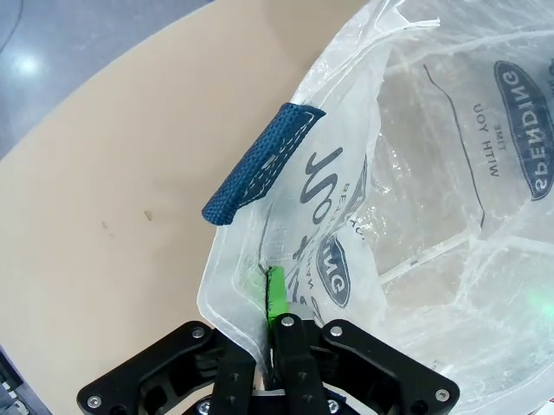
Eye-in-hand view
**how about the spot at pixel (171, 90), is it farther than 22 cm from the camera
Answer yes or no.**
Yes.

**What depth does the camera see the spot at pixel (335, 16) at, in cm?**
It's about 32.4 cm away.

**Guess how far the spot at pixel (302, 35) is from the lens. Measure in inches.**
I'd estimate 12.8 in.

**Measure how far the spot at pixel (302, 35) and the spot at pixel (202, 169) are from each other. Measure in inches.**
Roughly 7.7 in in a straight line.

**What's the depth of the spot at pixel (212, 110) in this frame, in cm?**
About 32.8 cm.

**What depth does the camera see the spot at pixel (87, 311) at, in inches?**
Roughly 13.3 in.

